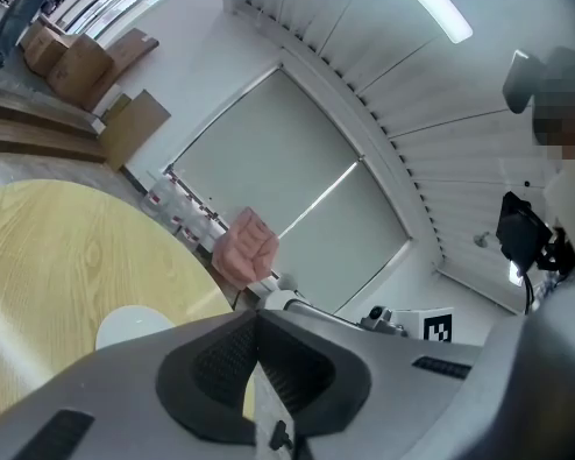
Along the camera's viewing axis, how much farther is the surface at (417,174) than the surface at (163,98) (feet)? A rough figure will do. Format: JSON
Answer:
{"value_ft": 2}
Tell me the distance from the viewpoint to the surface at (241,221). I need it in feet. A rough figure will do. Format: JSON
Answer:
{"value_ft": 6}
If you measured from the camera, would the surface at (214,225) or the surface at (187,221) be closer? Format: JSON
Answer:
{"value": "surface at (187,221)"}
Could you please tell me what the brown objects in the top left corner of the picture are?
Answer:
They are cardboard boxes.
Figure out whether the surface at (293,203) or the plate seen at (127,326) is nearer the camera. Format: JSON
Answer:
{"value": "plate seen at (127,326)"}
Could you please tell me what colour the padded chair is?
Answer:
The padded chair is pink.
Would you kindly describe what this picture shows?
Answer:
A tilted view past a dark gripper shows a round wooden table with a white disc on it, a padded chair, cardboard boxes and large pale window blinds in a white-walled room.
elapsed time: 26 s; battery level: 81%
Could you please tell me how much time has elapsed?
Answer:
26 seconds
